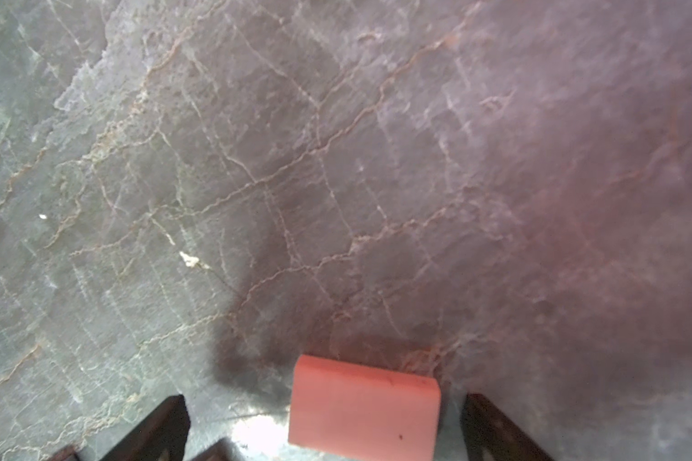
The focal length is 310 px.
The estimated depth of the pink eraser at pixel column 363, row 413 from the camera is 0.094 metres.
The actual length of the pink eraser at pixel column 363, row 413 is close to 0.044 metres.
